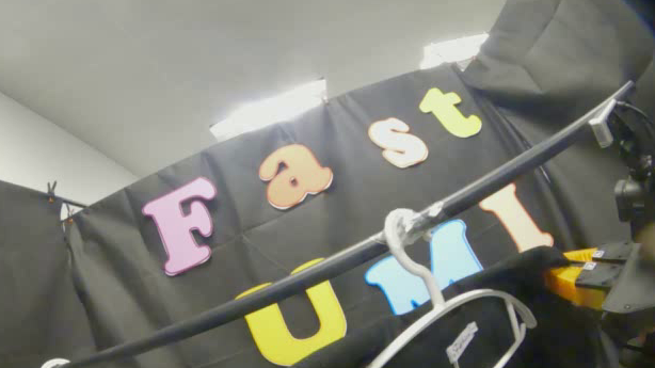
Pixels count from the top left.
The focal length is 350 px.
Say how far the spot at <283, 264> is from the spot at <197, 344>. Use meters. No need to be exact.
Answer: Around 0.42 m, point to point.
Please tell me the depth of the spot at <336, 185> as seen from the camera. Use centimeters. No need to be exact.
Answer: About 125 cm.
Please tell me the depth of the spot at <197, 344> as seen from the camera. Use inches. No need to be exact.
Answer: It's about 36 in away.
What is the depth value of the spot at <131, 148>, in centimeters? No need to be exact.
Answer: It's about 260 cm away.
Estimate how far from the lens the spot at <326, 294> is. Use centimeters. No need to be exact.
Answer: Around 99 cm.
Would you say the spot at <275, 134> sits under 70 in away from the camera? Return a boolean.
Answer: True
